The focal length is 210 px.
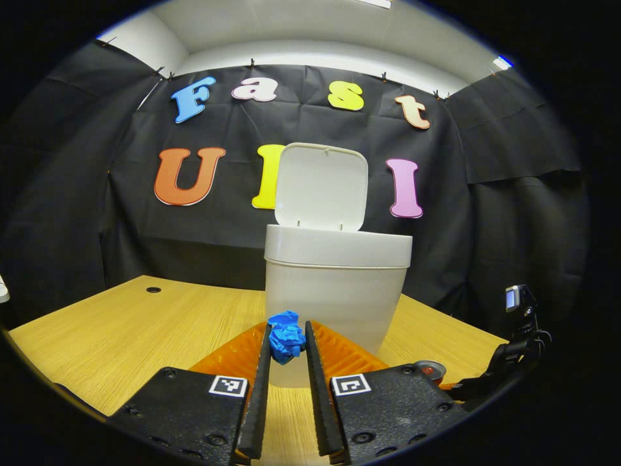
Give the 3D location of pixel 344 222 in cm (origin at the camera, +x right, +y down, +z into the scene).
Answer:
(6.9, -2.4, 41.1)

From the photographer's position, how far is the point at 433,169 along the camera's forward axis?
2.639 feet

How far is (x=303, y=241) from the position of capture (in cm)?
20.4

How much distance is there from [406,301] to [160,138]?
1.266 m

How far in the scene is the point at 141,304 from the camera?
14.73 inches

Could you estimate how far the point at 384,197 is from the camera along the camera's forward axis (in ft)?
2.628

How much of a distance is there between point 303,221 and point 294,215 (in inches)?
0.82

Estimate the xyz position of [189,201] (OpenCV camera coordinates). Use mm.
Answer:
(-452, -138, 672)

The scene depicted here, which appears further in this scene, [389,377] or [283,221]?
[283,221]

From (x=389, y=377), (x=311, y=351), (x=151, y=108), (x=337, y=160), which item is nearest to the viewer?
(x=389, y=377)

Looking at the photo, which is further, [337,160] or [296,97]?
[296,97]

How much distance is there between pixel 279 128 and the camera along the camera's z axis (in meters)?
0.738

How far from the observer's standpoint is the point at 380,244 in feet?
0.723

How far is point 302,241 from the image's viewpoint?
204 millimetres

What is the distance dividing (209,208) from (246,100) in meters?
0.579

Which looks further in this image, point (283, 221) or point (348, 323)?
point (283, 221)

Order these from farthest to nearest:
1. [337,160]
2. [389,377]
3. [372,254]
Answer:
[337,160] → [372,254] → [389,377]

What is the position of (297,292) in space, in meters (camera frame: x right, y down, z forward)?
(-0.012, 0.071, 0.209)

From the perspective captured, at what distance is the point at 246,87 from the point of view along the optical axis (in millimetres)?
707

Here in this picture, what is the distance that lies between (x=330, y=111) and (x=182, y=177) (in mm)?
701

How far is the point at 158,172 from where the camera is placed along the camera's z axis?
633 millimetres

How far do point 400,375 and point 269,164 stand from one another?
77.7cm

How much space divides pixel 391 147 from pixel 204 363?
3.225 feet
